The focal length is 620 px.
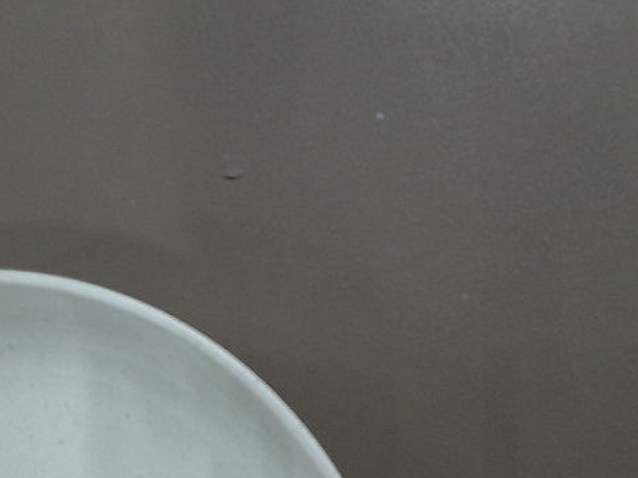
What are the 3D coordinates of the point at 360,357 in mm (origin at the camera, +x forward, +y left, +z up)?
(171, -11, -33)

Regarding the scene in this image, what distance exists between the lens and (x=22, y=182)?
0.190 meters

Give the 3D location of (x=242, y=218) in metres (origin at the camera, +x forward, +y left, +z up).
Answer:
(0.179, 0.022, 0.006)

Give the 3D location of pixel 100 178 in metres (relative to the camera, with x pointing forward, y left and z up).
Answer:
(0.186, 0.064, 0.018)

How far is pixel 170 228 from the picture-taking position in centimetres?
18.2

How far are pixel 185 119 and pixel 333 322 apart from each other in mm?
73

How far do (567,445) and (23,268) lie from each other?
16.3 cm

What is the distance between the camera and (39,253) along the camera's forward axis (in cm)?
18.7

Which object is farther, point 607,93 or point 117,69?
point 117,69

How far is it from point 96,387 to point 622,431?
0.473 ft

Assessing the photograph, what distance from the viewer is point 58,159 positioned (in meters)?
0.189

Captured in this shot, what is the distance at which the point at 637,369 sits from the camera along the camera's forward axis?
0.160 meters

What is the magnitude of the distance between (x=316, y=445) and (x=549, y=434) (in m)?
0.063

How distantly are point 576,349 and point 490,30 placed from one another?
9.0cm

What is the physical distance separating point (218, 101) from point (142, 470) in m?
0.107

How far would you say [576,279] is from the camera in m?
0.164

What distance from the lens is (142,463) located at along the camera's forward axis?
17.3 cm

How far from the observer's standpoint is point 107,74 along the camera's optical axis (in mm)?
188

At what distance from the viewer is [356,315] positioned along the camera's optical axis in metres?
0.172

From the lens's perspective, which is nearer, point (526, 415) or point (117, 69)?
point (526, 415)

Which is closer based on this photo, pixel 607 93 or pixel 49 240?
pixel 607 93
